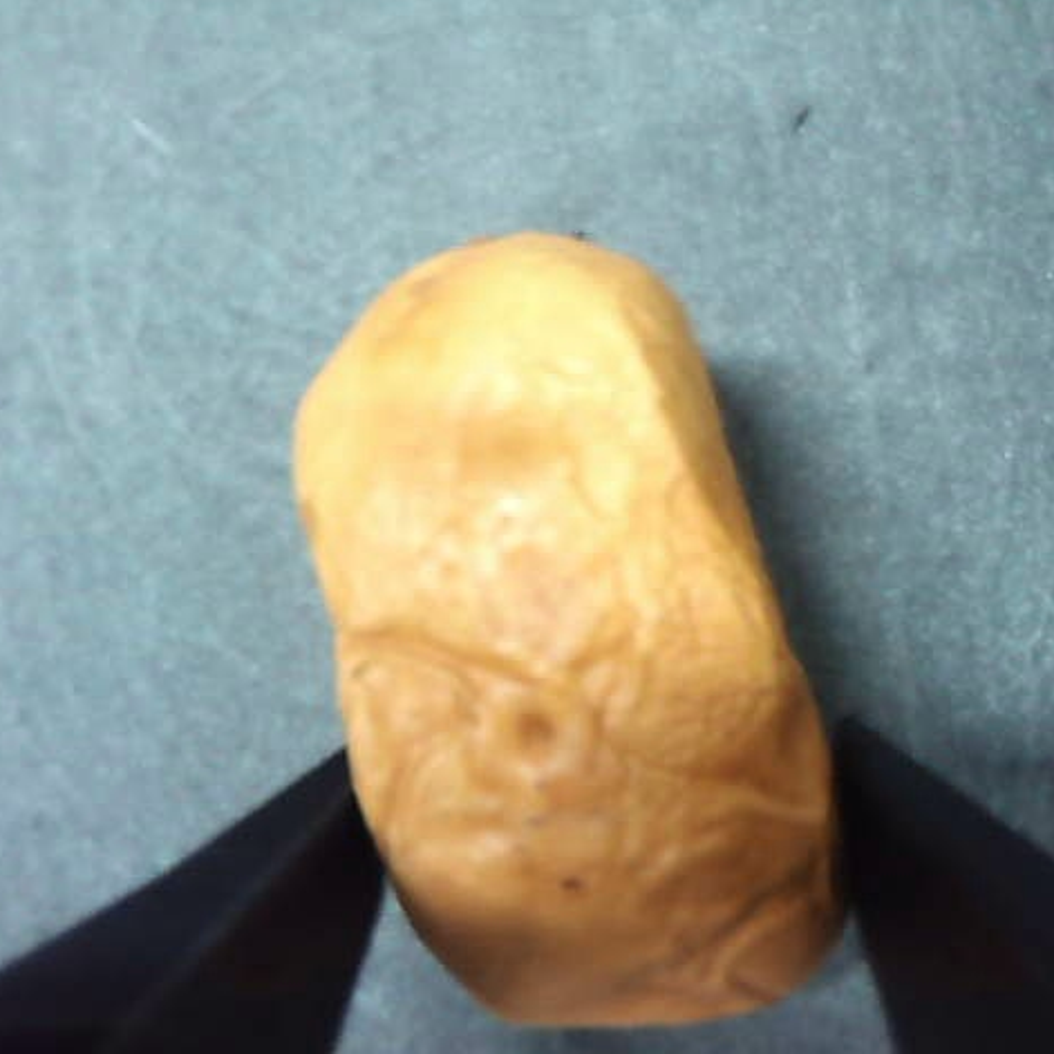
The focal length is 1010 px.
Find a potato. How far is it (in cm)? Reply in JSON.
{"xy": [560, 650], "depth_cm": 9.8}
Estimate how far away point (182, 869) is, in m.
0.088
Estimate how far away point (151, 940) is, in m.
0.076
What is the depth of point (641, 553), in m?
0.098
